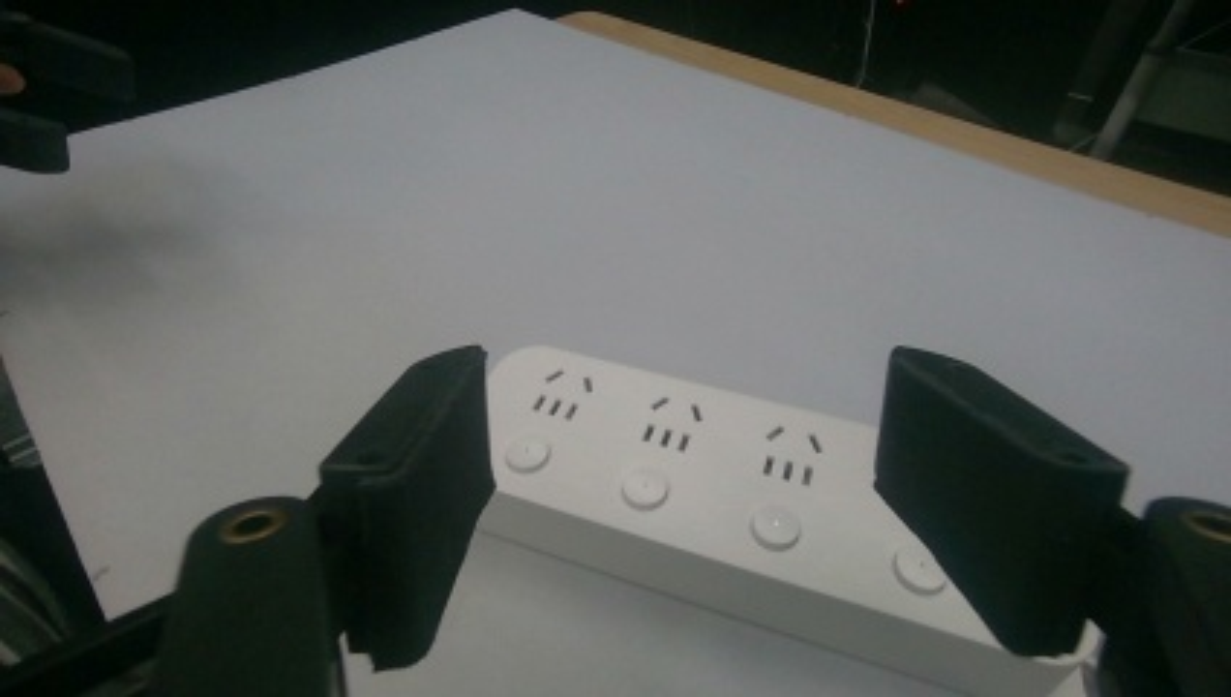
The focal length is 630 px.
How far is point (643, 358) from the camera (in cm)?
29.1
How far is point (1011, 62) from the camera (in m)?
1.662
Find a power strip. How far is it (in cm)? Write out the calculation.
Position in the image: (686, 486)
Opposite edges: (754, 623), (822, 416)
Span in the image = sqrt((822 - 754)**2 + (623 - 416)**2) = 218 px
Actual span ~ 7.3 cm
Distance from the camera = focal length * actual span / span in the image = 630 * 7.3 / 218 = 21.1 cm
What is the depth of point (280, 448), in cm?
25.5
